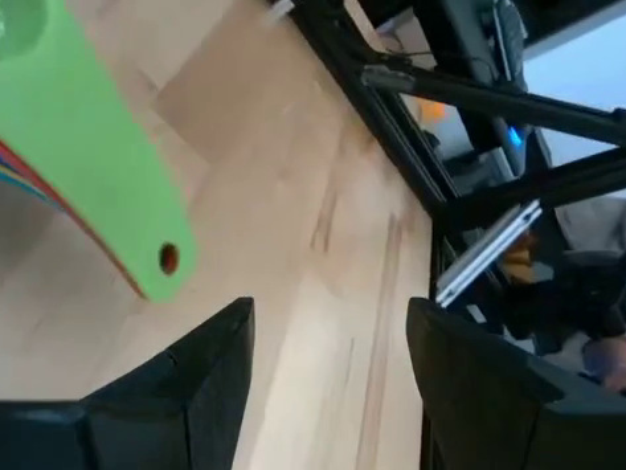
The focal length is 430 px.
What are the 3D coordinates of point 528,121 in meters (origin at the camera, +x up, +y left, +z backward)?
(0.105, -0.199, -0.407)

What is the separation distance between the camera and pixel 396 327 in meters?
0.380

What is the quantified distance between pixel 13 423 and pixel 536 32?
3406mm

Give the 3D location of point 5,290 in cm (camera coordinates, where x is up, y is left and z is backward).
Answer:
(-2.0, 11.1, -14.8)

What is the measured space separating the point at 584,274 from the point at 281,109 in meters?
0.545

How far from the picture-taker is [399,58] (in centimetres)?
39.7

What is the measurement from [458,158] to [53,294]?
0.738 metres

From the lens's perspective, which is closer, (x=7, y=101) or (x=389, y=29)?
(x=7, y=101)

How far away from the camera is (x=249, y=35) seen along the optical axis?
0.316m

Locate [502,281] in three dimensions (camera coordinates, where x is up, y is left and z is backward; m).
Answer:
(-0.067, -0.272, -0.631)

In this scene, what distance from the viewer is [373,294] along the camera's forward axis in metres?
0.363

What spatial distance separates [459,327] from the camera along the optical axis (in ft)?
0.289

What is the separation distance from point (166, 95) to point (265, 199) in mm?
87

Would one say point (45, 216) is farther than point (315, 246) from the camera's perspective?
No

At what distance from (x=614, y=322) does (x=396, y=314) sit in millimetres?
393

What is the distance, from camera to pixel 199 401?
0.201ft

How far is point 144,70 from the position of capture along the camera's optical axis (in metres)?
0.226

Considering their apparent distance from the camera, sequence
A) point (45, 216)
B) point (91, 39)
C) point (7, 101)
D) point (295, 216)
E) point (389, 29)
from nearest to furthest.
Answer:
point (7, 101) → point (45, 216) → point (91, 39) → point (295, 216) → point (389, 29)

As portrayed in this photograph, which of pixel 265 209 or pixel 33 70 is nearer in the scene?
pixel 33 70

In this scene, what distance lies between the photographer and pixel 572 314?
0.615 metres

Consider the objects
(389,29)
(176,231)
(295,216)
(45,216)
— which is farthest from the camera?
(389,29)

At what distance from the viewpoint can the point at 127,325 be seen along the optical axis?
182mm

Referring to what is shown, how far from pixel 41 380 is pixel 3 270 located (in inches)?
1.67
